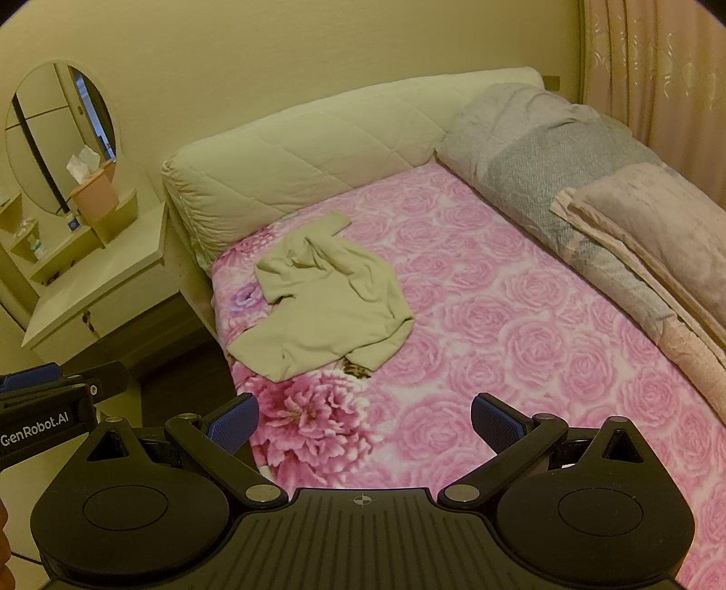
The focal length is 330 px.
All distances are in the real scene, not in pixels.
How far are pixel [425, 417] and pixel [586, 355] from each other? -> About 310 millimetres
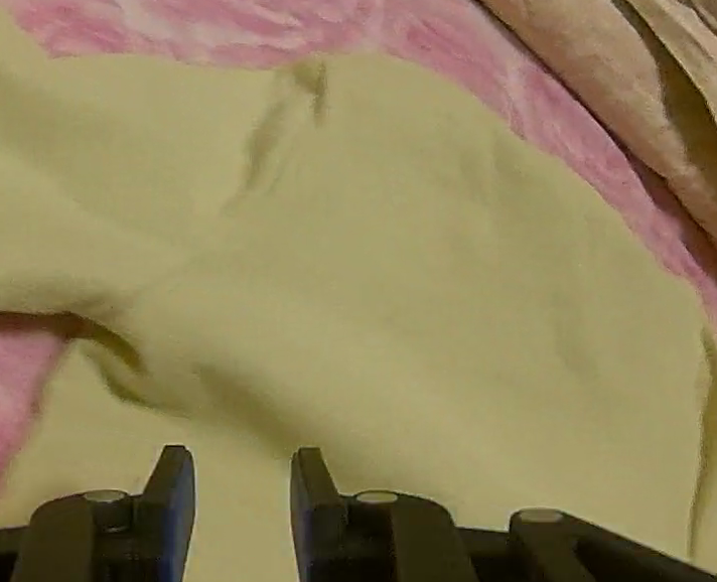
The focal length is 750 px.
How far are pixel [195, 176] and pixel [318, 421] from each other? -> About 89 millimetres
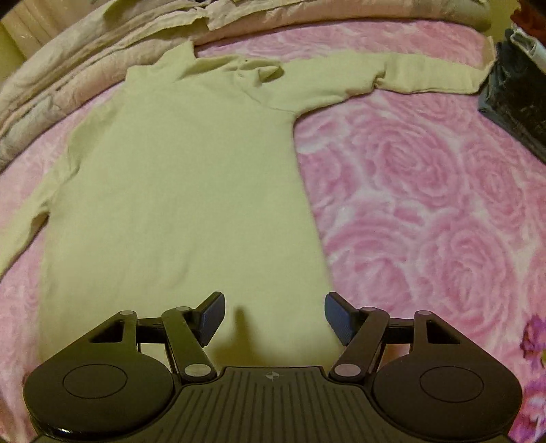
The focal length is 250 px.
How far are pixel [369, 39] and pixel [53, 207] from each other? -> About 589 millimetres
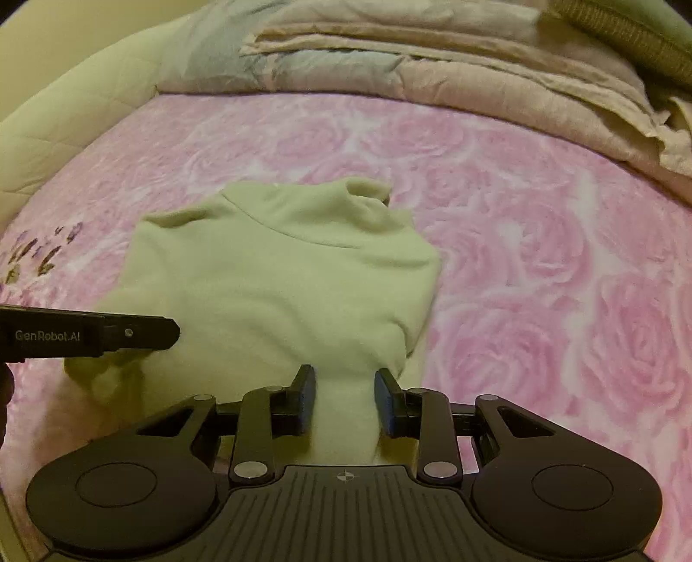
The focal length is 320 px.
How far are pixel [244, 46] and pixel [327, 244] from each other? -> About 608 millimetres
